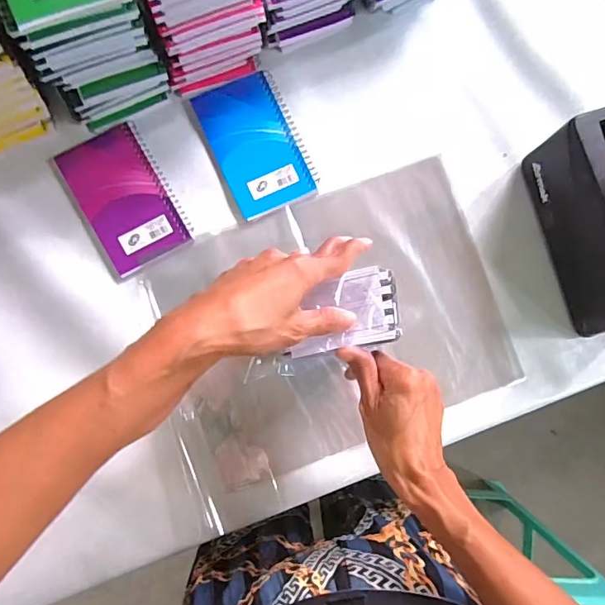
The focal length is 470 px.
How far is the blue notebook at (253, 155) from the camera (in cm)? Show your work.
Edges: (225, 84), (281, 207)
Real size ≈ 13.8 cm
Size in pixels = √((281 - 225)² + (207 - 84)²) = 135 px
Depth = focal length · real size / size in pixels = 470 · 13.8 / 135 = 48.0 cm
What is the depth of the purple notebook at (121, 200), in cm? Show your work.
Edges: (89, 139), (157, 258)
Real size ≈ 13.7 cm
Size in pixels = √((157 - 89)² + (258 - 139)²) = 137 px
Depth = focal length · real size / size in pixels = 470 · 13.7 / 137 = 47.0 cm
